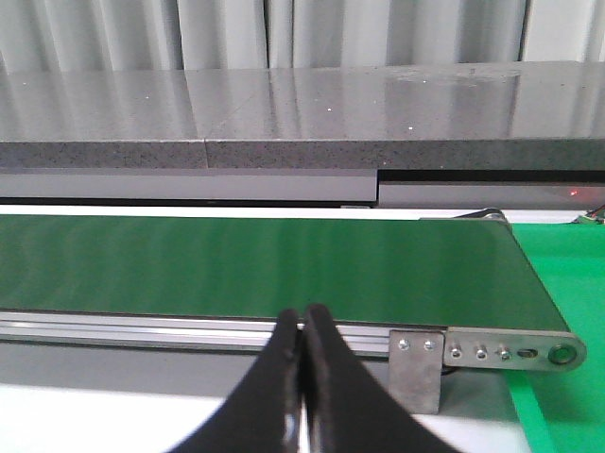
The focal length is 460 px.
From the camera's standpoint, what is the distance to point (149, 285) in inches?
13.71

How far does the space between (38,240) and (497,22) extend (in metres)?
0.961

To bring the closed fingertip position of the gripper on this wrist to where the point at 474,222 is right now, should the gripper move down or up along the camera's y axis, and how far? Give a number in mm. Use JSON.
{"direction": "up", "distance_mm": 27}

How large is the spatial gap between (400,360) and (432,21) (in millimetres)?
887

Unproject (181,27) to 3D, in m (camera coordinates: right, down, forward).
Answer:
(-0.276, -0.417, 1.028)

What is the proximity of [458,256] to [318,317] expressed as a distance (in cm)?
27.7

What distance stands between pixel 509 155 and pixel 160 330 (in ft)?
1.408

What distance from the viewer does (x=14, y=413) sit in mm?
335

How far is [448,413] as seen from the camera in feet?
1.024

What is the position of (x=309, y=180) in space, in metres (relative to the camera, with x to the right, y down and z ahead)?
(0.004, -0.047, 0.597)

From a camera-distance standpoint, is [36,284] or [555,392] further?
[36,284]

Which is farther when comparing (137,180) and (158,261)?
(137,180)

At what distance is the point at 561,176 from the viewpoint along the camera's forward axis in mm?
552

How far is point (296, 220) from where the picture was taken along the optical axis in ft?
1.410

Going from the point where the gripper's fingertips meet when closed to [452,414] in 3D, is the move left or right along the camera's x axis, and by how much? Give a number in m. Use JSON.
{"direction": "right", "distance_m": 0.097}

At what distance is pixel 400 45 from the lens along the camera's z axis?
1012mm

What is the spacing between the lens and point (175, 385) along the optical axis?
35.2cm

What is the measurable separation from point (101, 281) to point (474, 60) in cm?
94.0

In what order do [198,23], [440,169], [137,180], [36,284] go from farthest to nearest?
1. [198,23]
2. [137,180]
3. [440,169]
4. [36,284]

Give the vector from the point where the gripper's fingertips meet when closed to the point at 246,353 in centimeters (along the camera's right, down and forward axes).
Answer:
(-4.6, 7.2, 23.6)

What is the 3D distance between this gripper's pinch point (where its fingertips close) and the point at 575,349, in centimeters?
22.8

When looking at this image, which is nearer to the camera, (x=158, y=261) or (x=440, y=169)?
(x=158, y=261)

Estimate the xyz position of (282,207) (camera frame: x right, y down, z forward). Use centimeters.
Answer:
(-3.2, -1.3, 61.9)

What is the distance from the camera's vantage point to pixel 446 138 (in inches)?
21.64

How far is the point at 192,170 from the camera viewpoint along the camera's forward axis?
2.019 ft

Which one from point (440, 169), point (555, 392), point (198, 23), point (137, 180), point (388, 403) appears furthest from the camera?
point (198, 23)

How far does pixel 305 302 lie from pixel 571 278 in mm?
280
